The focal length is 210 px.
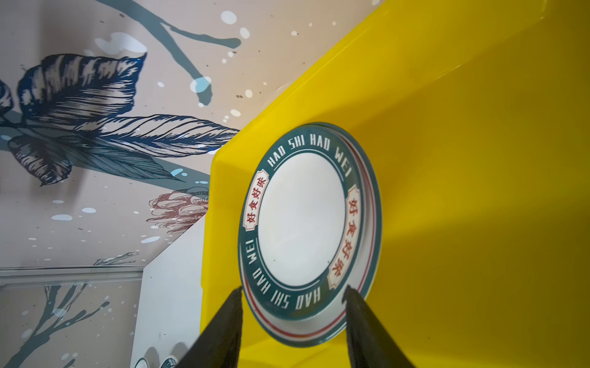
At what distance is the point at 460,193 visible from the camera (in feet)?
0.56

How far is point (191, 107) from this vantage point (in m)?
0.29

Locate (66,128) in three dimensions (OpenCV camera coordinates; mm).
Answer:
(-316, -67, 287)

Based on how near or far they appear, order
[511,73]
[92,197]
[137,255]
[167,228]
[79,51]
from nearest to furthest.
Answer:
[511,73] < [79,51] < [92,197] < [167,228] < [137,255]

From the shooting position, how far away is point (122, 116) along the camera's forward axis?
0.29 metres

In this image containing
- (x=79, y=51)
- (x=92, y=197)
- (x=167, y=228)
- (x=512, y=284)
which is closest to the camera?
(x=512, y=284)

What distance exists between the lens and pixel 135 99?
0.27 meters

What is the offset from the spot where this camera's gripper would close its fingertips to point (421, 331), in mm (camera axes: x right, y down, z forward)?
(104, 64, 74)

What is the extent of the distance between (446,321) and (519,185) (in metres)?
0.11

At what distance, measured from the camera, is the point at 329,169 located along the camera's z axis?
200 millimetres

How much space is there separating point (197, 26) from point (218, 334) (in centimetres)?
26.2

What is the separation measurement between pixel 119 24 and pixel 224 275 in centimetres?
27.2

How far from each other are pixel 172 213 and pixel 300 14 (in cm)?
49.2

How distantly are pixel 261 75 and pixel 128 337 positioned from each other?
91.4 cm

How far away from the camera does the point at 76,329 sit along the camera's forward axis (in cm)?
62.8

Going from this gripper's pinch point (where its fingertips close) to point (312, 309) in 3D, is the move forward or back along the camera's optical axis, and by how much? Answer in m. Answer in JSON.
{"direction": "forward", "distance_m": 0.074}

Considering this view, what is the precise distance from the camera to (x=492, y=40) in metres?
0.17

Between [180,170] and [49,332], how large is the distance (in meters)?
0.67

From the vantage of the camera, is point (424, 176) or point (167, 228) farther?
point (167, 228)

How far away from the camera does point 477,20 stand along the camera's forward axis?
0.15 metres

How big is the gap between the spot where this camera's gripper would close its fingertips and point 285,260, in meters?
0.13

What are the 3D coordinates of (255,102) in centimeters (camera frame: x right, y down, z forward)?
(-5.7, -10.9, 30.8)

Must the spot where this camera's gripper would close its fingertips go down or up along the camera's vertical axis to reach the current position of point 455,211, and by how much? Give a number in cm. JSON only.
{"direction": "up", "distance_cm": 2.6}

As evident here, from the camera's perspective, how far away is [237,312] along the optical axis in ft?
0.27

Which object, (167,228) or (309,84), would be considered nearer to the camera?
(309,84)

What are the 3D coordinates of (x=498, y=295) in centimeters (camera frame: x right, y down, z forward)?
(14.3, 7.5, 14.4)
